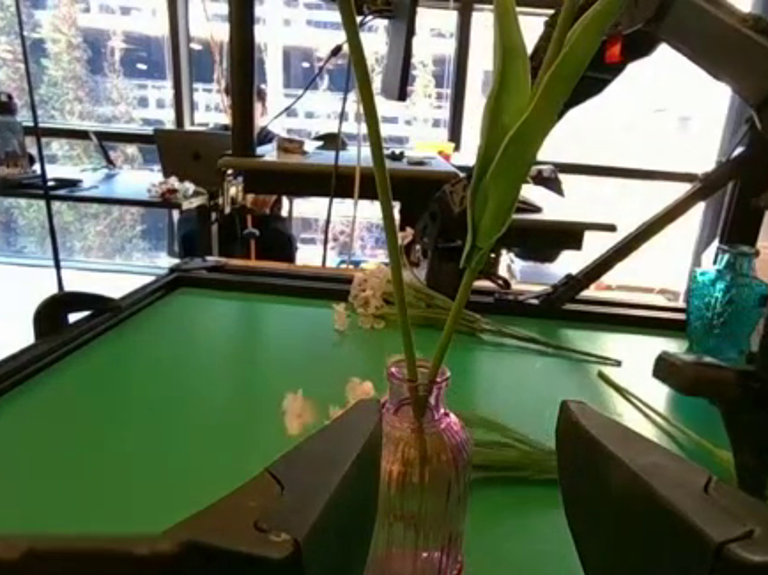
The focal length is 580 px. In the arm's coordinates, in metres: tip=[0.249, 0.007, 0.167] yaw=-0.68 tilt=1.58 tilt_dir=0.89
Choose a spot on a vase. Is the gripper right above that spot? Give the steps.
Vase: at (413, 572)
Spot straight below the gripper: below the image
Offset right in the image ≈ -0.004 m
Offset up in the image ≈ 0.108 m
Image right, in the arm's axes = (cos(yaw), sin(yaw)) = (cos(-0.68), sin(-0.68)) = (0.778, -0.629)
Image up, in the arm's axes = (-sin(yaw), cos(yaw)) = (0.629, 0.778)
Move = offset right × image right + offset up × image up = -0.004 × (0.778, -0.629) + 0.108 × (0.629, 0.778) = (0.065, 0.087) m
New position = tip + move = (0.249, 0.007) + (0.065, 0.087) = (0.314, 0.094) m
Distance to move = √(0.065² + 0.087²) = 0.109 m
Lined up (within 0.02 m)? 0.109 ≥ 0.02, so no
